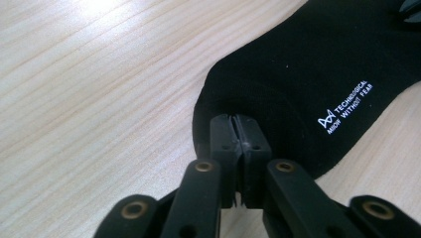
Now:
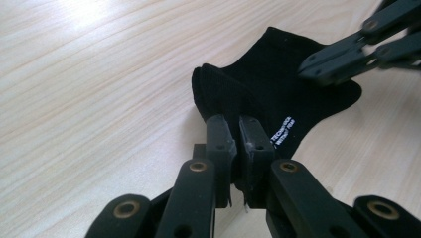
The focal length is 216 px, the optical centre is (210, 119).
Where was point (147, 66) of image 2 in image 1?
[172, 55]
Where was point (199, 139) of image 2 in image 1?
hidden
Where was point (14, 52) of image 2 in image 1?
[15, 47]
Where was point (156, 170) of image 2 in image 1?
hidden
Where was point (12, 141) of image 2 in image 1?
[12, 157]
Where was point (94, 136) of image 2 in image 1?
[110, 147]
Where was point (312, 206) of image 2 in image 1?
on the gripper
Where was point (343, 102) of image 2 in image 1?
out of view
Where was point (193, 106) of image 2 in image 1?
hidden
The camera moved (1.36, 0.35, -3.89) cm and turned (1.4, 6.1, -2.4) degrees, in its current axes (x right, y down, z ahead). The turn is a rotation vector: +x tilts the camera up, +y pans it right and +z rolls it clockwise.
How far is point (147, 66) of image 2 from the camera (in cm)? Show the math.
Same point in image 1: (172, 55)
Lens distortion: small
With the camera's turn undone = (172, 55) rotated by (-1.4, -6.1, 2.4) degrees = (151, 57)
Parallax in y = 57 - 66 = -9 px, too small to triangulate
Depth ≈ 17.4 cm
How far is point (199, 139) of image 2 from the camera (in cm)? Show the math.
Same point in image 1: hidden, so can't triangulate
Depth ≈ 15.7 cm
